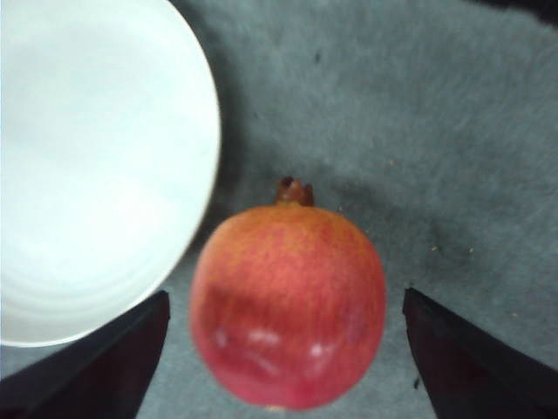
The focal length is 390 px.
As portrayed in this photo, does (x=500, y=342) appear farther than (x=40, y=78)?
No

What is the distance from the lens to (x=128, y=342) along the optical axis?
0.315 feet

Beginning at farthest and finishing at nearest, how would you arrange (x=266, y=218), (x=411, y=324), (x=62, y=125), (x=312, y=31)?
(x=62, y=125) > (x=312, y=31) > (x=266, y=218) > (x=411, y=324)

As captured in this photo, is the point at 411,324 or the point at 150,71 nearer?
the point at 411,324

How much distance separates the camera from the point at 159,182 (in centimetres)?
21.0

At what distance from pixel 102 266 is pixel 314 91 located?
0.145 m

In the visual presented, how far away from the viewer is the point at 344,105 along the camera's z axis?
19.8 cm

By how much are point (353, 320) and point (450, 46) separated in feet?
0.466

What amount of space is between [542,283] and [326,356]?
0.373 ft

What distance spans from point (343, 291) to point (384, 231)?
0.229 feet

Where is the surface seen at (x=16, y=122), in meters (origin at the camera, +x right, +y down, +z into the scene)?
(-0.158, -0.050, 0.231)

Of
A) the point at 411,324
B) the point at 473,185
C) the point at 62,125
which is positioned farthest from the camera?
the point at 62,125

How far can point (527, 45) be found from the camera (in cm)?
18.4

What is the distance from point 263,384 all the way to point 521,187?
14.2 centimetres

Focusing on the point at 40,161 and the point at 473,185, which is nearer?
the point at 473,185

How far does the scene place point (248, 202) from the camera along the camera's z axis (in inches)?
8.01

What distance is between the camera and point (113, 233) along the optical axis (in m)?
0.214

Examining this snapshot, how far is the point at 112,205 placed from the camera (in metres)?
0.216

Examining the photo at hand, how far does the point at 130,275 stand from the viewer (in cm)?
20.2

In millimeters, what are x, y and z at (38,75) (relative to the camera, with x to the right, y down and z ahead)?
(-144, -77, 230)

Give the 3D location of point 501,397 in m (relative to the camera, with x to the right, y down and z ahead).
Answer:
(0.042, 0.037, 0.077)

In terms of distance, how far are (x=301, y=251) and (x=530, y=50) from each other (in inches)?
5.88

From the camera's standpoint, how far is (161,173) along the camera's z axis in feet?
0.692
